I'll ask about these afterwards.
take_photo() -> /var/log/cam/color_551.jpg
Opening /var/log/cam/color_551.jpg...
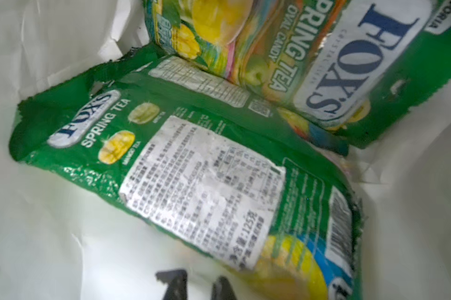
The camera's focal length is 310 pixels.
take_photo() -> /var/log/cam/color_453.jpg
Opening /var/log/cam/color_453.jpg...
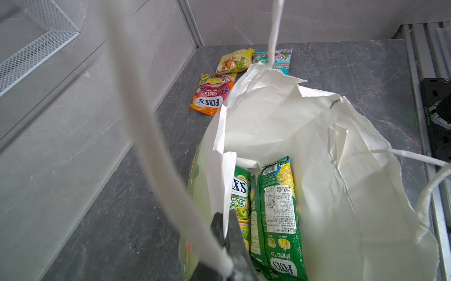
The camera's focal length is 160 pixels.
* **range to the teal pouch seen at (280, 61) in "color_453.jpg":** 49cm
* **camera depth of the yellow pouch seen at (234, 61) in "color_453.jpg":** 52cm
